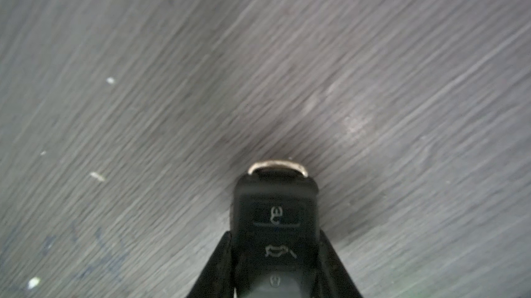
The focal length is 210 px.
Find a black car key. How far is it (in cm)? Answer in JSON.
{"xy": [275, 224], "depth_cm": 7.6}
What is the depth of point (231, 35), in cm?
7.5
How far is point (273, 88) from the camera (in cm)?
7.9
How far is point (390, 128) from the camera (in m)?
0.08
